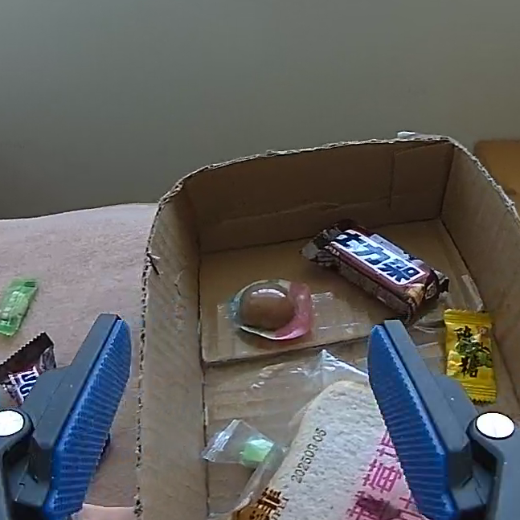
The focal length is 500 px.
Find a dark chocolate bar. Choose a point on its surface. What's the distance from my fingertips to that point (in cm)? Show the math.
Where the fingertips would meet: at (248, 338), depth ≈ 12.9 cm
Dark chocolate bar: at (379, 273), depth ≈ 24.4 cm
Ahead = object depth - fingertip depth = 24.4 - 12.9 = 11.5 cm
Right of the fingertips ≈ 6.7 cm
Down from the fingertips ≈ 0.0 cm
Total distance = sqrt(ahead^2 + right^2 + down^2) = sqrt(11.5^2 + 6.7^2 + 0.0^2) = 13.3 cm
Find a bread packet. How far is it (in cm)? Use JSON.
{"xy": [347, 506], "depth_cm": 15.0}
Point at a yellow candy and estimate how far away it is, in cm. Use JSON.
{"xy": [469, 354], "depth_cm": 21.6}
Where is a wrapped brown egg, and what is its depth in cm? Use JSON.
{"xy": [271, 309], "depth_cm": 24.7}
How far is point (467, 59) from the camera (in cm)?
64.5
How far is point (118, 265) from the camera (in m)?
0.310
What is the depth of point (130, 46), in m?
0.658
